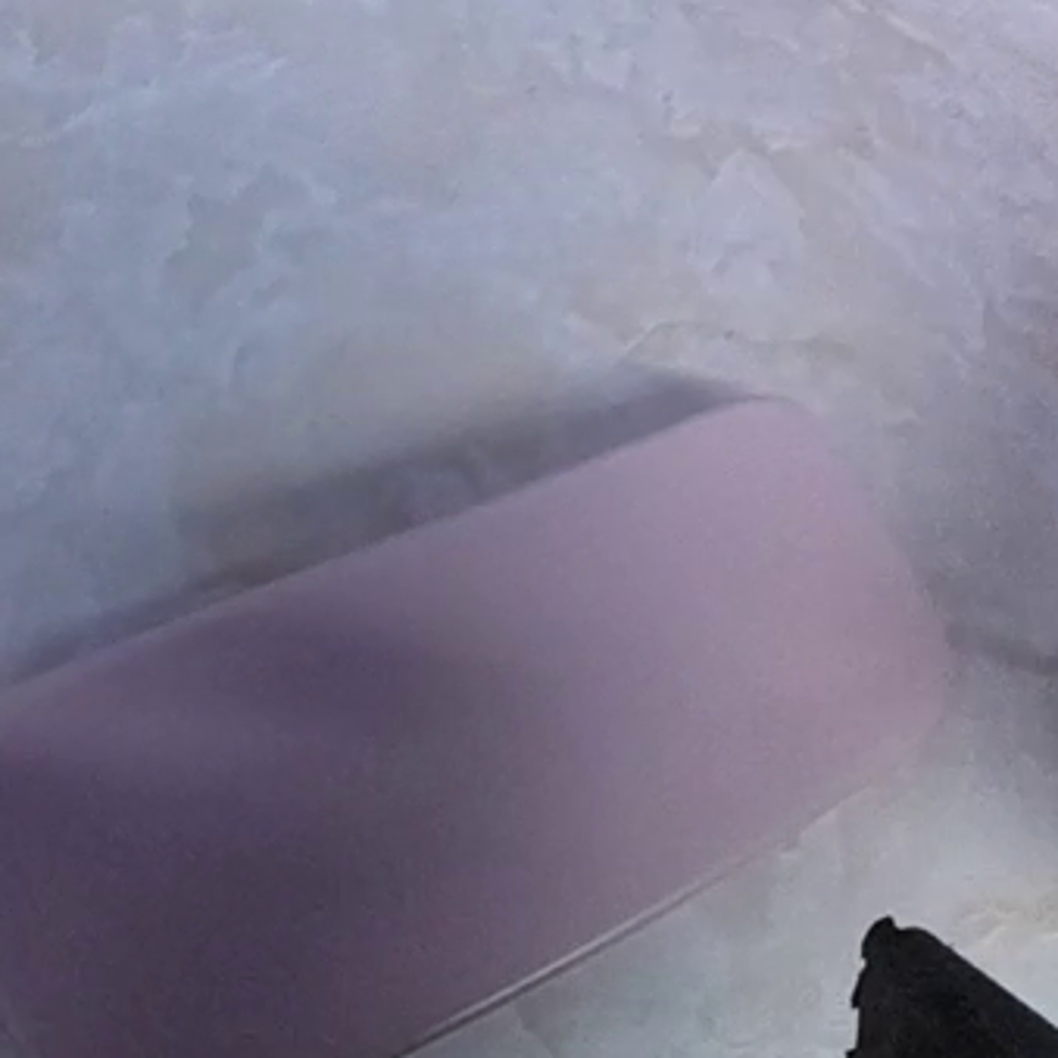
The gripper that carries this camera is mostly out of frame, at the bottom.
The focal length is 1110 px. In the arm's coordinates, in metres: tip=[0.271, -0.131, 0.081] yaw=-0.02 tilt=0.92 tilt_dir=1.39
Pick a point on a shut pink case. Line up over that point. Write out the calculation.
Shut pink case: at (438, 784)
Where the gripper would land: (324, 1002)
Error right in the image ≈ 0.015 m
Error up in the image ≈ 0.029 m
Image right, in the arm's axes = (cos(yaw), sin(yaw)) = (cos(-0.02), sin(-0.02)) = (1.000, -0.020)
Image up, in the arm's axes = (-sin(yaw), cos(yaw)) = (0.020, 1.000)
Move = error right · image right + error up · image up = 0.015 · (1.000, -0.020) + 0.029 · (0.020, 1.000) = (0.016, 0.029) m
Goal = tip + move = (0.271, -0.131) + (0.016, 0.029) = (0.287, -0.102) m
Distance to move = √(0.016² + 0.029²) = 0.033 m
Lined up already (within 0.02 m)? 0.033 ≥ 0.02, so no
